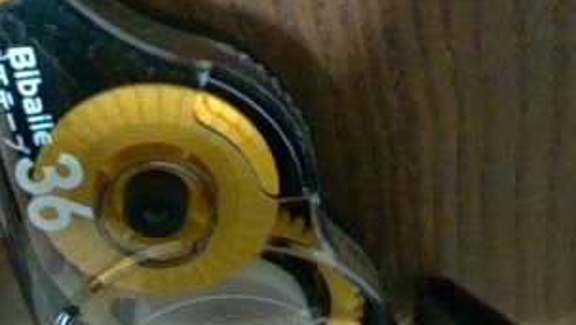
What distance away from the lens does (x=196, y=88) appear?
0.210 feet

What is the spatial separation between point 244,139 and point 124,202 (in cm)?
1.5

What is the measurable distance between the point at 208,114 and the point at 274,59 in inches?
0.55

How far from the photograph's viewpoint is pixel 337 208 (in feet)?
0.29

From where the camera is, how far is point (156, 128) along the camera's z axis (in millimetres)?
65

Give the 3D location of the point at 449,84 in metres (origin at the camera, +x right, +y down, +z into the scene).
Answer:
(0.020, -0.010, 0.081)

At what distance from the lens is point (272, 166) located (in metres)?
0.07

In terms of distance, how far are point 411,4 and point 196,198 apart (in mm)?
34

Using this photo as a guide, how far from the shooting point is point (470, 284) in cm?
10.1

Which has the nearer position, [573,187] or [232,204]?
[232,204]

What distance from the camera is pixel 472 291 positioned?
0.336 ft

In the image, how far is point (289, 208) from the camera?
74mm

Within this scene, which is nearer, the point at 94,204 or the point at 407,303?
the point at 94,204

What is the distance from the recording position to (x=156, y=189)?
2.69 inches

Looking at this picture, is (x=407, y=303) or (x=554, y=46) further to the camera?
(x=407, y=303)

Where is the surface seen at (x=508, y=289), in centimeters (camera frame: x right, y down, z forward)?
(3.3, 1.9, 10.3)

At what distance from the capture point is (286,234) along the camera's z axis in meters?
0.08

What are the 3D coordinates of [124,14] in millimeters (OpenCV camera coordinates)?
(-17, -15, 61)

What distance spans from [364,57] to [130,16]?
0.098 feet
